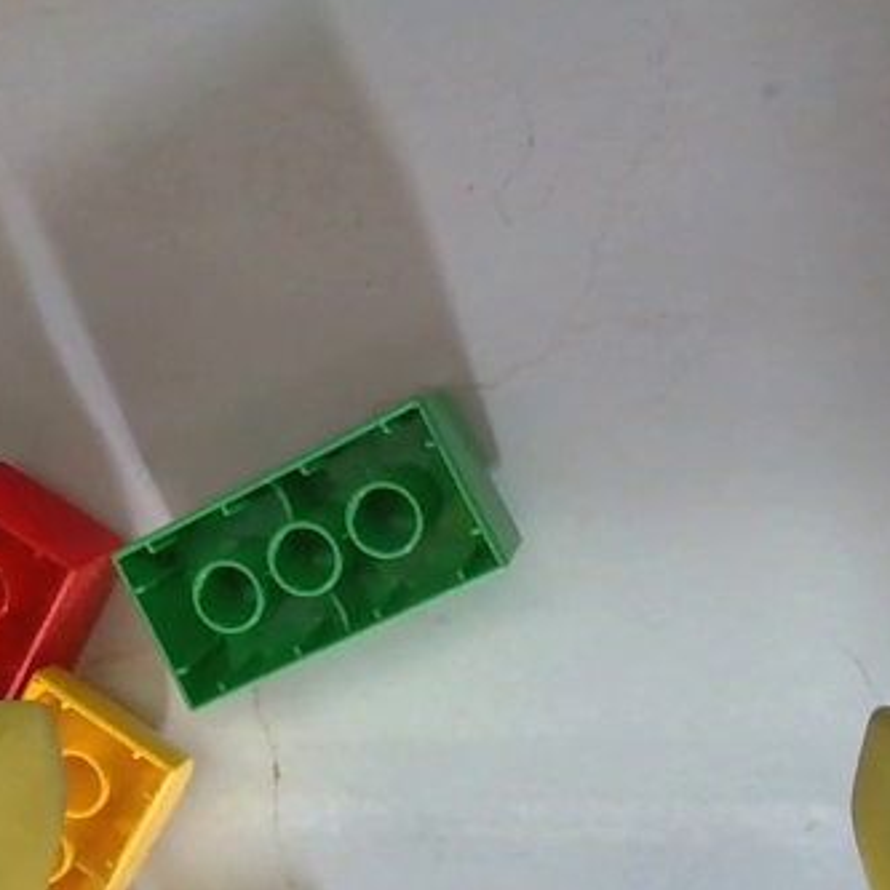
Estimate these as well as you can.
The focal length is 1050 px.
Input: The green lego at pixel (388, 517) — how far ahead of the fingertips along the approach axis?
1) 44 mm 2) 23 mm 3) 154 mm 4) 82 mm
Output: 4)
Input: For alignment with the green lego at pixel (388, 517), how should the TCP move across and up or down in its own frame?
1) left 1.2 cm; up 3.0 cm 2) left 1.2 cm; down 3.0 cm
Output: 2)
